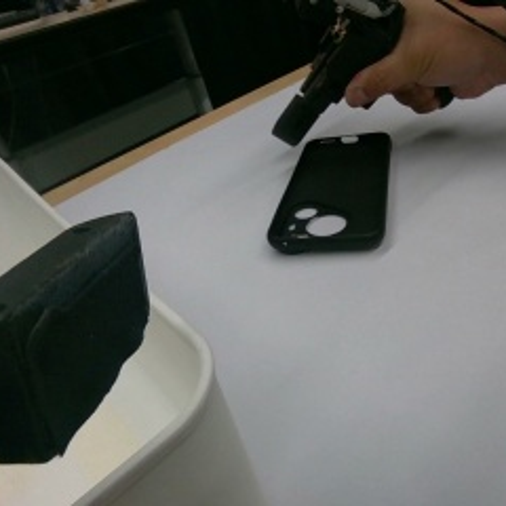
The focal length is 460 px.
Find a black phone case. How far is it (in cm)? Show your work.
Position in the image: (336, 190)
Opposite edges: (285, 192), (386, 192)
Size in the image = 386 − 285 = 101 px
Real size ≈ 8.0 cm
Distance = focal length × real size ÷ size in the image = 460 × 8.0 ÷ 101 = 36.4 cm
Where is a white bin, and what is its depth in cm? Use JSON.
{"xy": [157, 452], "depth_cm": 10.0}
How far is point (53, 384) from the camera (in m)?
0.068
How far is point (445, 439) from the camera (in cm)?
18.6
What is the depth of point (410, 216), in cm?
31.8
